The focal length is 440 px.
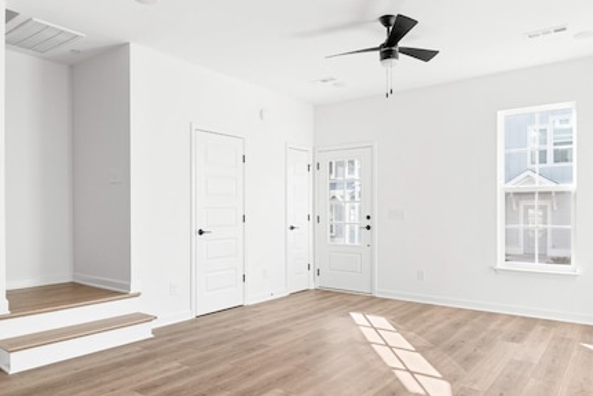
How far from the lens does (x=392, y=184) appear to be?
20.7 ft

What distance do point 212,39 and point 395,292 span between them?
408 cm

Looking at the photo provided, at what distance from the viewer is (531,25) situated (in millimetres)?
4017

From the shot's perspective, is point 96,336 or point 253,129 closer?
point 96,336

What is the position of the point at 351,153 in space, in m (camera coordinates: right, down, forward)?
(0.86, -0.68, 6.76)

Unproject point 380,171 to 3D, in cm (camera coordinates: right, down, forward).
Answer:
(124, -39, 642)

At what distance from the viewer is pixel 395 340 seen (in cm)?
424

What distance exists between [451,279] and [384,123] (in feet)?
7.92

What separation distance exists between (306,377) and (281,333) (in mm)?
1222

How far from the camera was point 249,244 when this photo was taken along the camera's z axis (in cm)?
595

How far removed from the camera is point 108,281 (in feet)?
15.9

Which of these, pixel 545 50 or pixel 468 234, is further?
pixel 468 234

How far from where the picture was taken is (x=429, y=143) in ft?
19.5

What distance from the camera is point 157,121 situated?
4.93 m

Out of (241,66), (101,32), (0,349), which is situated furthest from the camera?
(241,66)

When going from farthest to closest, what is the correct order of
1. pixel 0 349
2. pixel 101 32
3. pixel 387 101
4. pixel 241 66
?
1. pixel 387 101
2. pixel 241 66
3. pixel 101 32
4. pixel 0 349

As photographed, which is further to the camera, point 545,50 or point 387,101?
point 387,101

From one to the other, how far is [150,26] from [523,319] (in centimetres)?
505

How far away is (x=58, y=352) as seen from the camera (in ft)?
12.4

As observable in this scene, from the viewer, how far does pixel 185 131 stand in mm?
5206

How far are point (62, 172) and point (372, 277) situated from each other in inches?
169

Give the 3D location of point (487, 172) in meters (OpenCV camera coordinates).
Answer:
(2.41, -0.32, 5.44)

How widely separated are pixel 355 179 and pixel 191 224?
2681 millimetres
